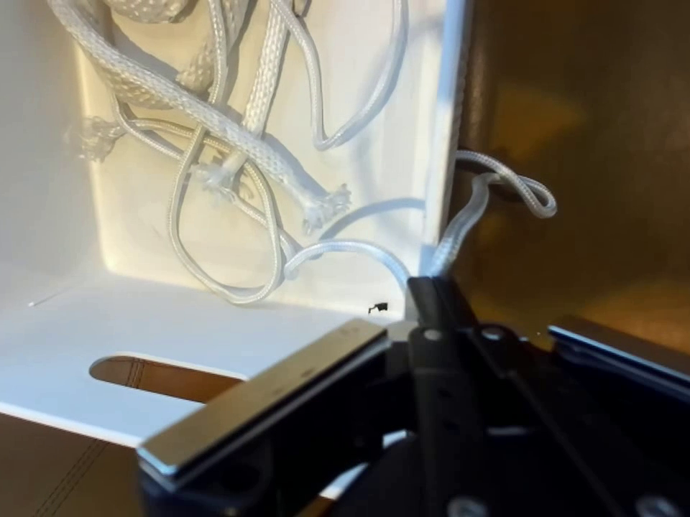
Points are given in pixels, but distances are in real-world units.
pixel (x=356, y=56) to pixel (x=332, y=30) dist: 2.2 centimeters
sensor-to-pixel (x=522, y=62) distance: 32.7 centimeters
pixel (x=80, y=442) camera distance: 36.6 centimeters
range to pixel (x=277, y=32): 33.0 centimeters
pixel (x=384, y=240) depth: 35.5 centimeters
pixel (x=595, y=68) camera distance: 32.2 centimeters
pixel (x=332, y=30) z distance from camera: 32.9 centimeters
